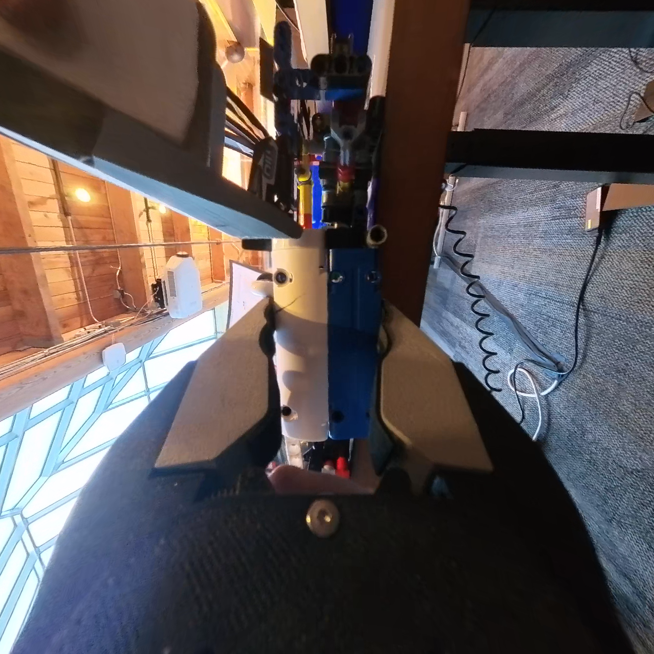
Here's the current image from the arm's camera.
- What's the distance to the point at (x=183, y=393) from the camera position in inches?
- about 3.1 inches
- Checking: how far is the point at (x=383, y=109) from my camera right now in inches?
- about 4.9 inches
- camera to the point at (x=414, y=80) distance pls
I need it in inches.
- about 4.8 inches
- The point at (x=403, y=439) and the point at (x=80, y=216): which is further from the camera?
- the point at (x=80, y=216)
